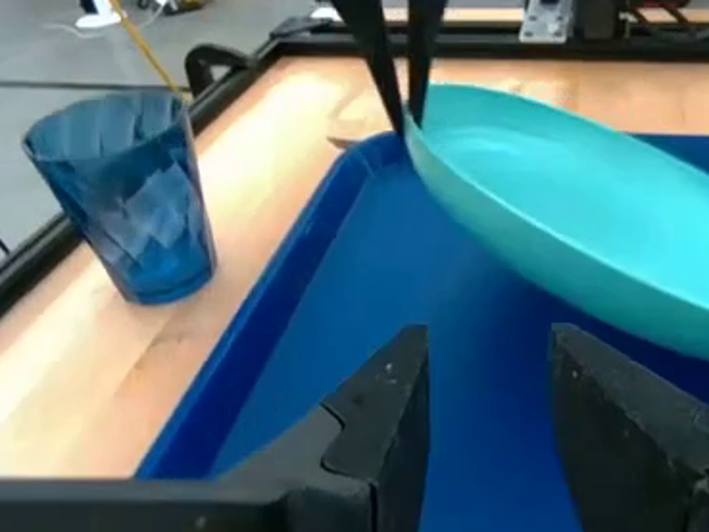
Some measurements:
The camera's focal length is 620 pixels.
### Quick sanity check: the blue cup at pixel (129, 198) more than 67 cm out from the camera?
no

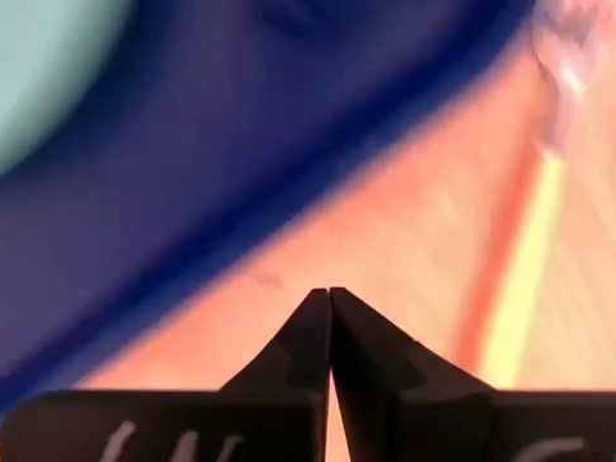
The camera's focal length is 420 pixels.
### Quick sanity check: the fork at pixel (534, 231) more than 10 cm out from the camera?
yes

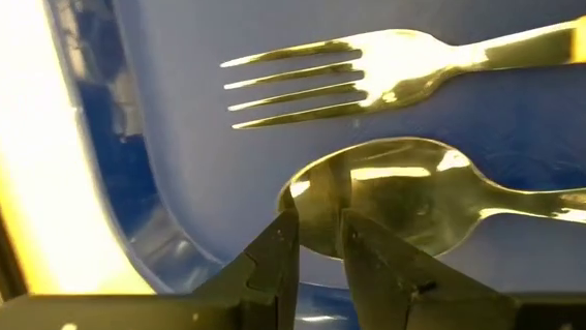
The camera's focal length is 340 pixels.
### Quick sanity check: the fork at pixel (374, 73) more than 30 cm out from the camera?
no

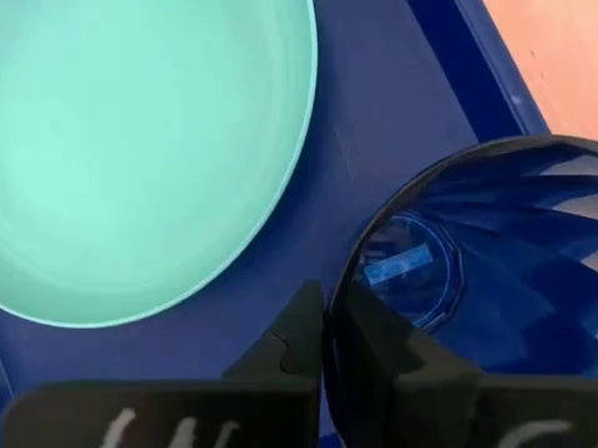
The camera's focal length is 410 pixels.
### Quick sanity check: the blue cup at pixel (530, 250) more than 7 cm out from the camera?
yes

